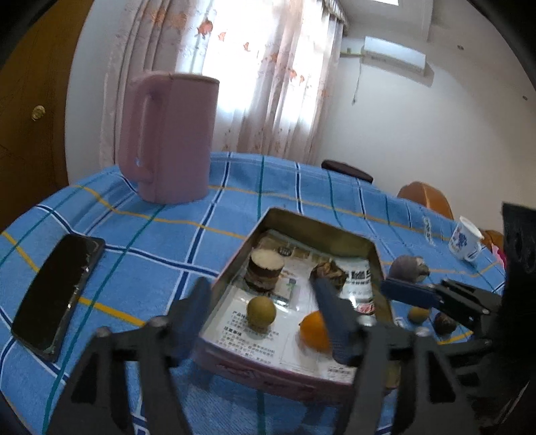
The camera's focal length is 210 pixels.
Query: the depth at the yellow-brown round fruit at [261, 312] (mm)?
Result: I'd estimate 149 millimetres.
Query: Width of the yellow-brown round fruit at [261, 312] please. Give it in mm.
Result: About 23 millimetres across.
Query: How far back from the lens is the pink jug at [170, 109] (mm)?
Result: Its depth is about 238 millimetres.
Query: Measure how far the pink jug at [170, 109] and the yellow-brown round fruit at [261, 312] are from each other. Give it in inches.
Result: That's roughly 11.2 inches.
